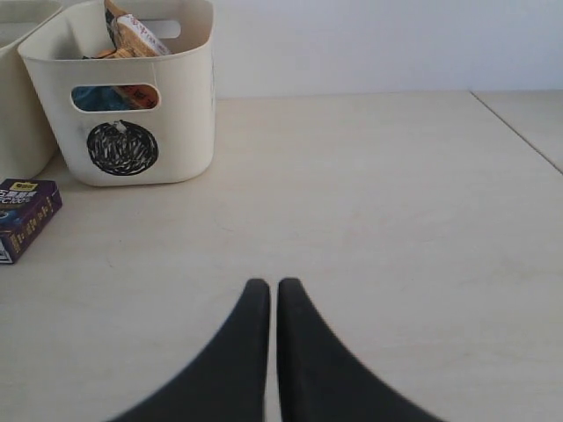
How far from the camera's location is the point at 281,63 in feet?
2.11

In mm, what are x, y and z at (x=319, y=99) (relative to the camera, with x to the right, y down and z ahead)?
(61, -142, 668)

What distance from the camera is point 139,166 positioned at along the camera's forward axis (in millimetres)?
457

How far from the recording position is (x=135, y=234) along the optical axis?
414mm

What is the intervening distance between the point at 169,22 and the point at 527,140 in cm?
49.5

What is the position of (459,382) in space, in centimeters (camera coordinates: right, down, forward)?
(11.9, 12.6, 29.0)

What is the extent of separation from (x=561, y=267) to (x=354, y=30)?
40.5 cm

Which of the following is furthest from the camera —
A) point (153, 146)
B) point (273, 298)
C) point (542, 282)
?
point (153, 146)

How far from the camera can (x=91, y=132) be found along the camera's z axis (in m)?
0.43

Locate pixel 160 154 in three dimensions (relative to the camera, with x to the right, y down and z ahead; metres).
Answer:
(-0.124, -0.039, 0.451)

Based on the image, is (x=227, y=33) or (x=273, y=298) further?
(x=227, y=33)

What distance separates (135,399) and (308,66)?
19.87 inches

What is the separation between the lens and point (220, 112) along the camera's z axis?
2.075 feet

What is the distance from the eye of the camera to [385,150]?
21.26 inches

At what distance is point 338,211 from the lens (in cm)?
44.0

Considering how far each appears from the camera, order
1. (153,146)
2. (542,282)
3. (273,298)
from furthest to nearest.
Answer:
(153,146), (542,282), (273,298)

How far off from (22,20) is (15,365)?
477mm

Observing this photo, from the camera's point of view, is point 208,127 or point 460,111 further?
point 460,111

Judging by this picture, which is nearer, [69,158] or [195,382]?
[195,382]

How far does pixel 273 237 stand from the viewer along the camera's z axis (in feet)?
1.34

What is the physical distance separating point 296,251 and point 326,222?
0.05 meters

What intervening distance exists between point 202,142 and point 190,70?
88mm

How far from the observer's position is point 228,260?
0.38 metres
